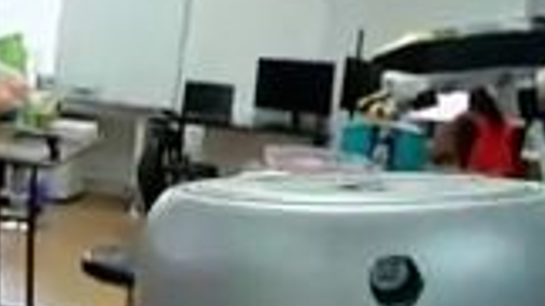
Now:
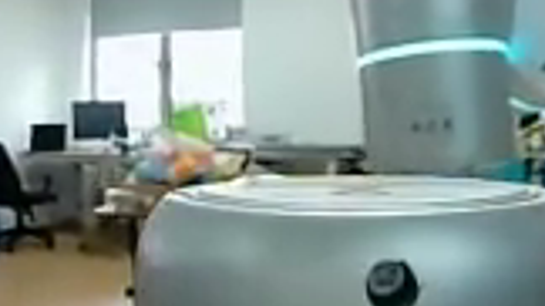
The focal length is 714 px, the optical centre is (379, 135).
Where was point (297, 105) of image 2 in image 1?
[111, 61]
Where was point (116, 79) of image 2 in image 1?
out of view
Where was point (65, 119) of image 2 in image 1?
out of view
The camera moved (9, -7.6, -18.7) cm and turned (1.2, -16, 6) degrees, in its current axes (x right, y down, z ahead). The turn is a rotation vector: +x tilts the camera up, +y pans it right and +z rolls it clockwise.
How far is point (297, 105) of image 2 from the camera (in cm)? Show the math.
In image 1: (111, 61)
Lens distortion: too large to triangulate
Depth ≈ 515.9 cm
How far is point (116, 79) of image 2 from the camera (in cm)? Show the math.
In image 1: out of view, so can't triangulate
Depth ≈ 545.8 cm
